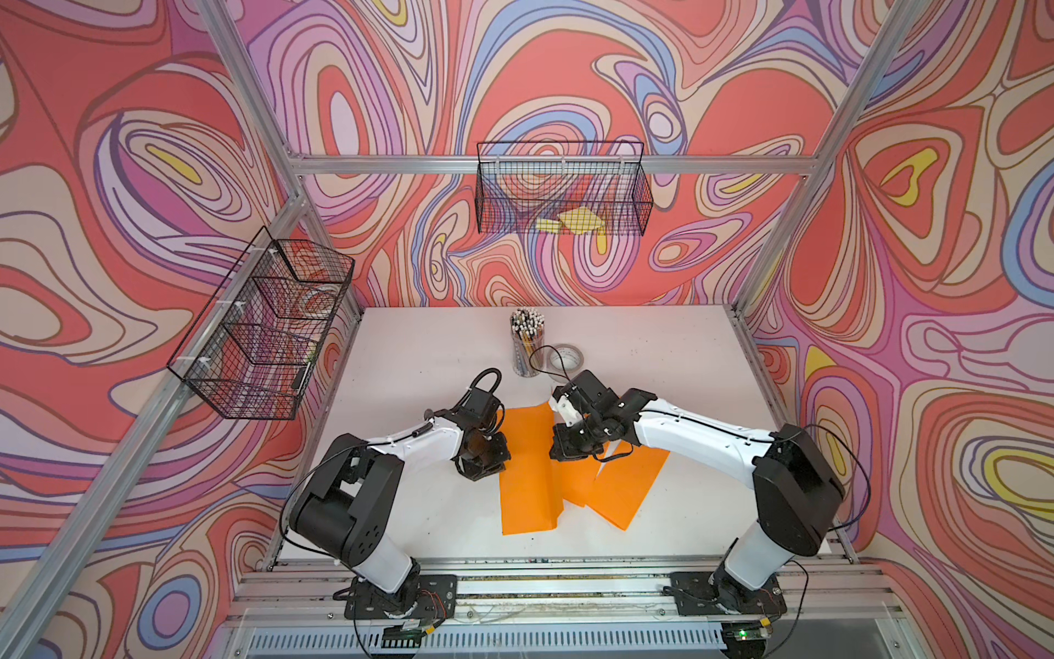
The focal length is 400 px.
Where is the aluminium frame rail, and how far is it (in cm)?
(540, 606), 74.2 cm
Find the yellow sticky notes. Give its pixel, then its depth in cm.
(582, 220), 93.4 cm
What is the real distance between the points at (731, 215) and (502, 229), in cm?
59.8
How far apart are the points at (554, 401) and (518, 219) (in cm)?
50.0
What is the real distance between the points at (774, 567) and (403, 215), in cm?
103.8
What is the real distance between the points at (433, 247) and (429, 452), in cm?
69.5
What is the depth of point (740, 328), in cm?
123.0
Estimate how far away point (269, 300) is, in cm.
80.8
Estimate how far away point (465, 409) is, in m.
0.757
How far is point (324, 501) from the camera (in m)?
0.470
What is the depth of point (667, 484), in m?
0.893
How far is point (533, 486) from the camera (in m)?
0.884
